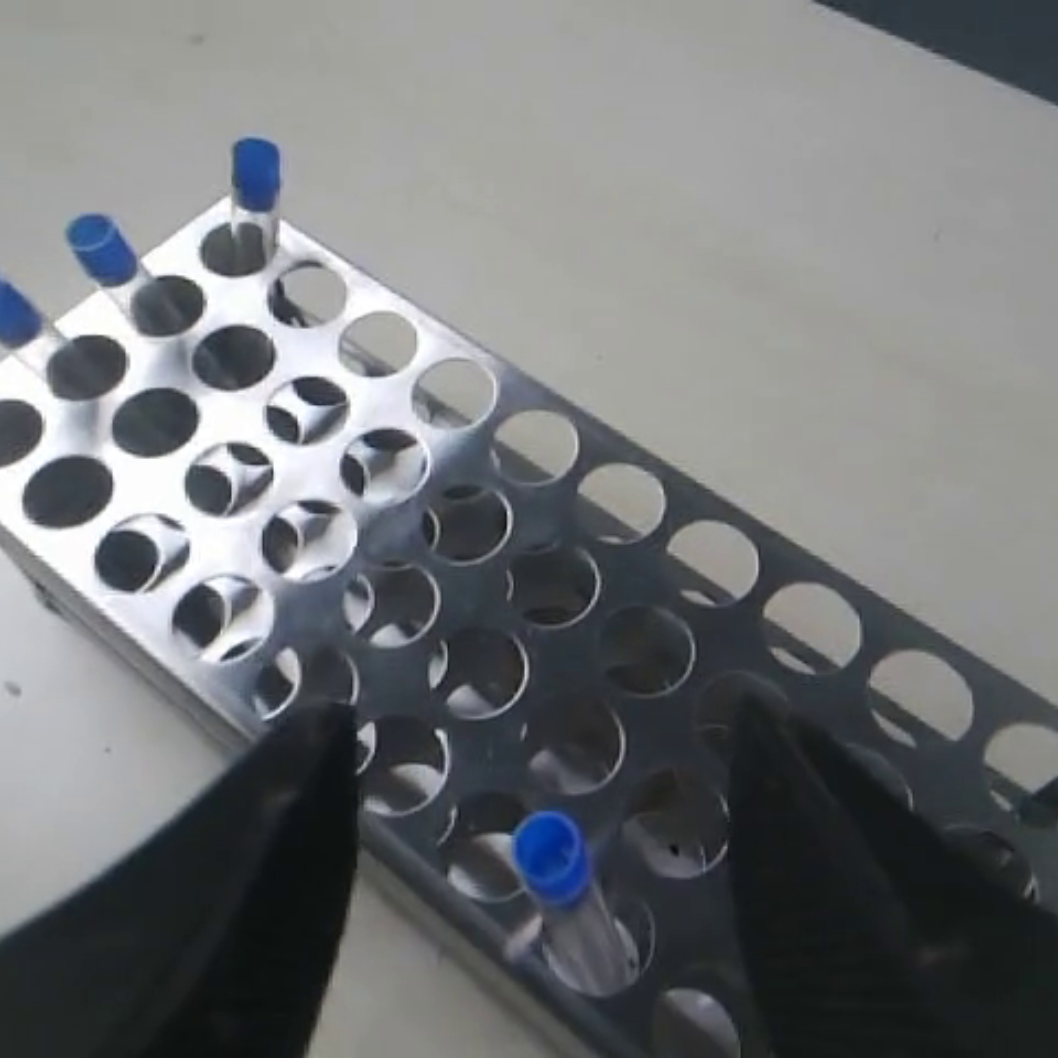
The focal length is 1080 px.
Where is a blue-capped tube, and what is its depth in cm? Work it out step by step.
Pixel: (591, 953)
Endpoints: (541, 918), (601, 890)
Apparent size = sqrt((601 - 541)^2 + (918 - 890)^2) = 66 px
Physical size: about 1.2 cm
Distance from the camera = focal length * physical size / apparent size = 1080 * 1.2 / 66 = 19.6 cm
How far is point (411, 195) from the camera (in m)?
0.435
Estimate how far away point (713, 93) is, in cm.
47.1
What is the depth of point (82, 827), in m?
0.295
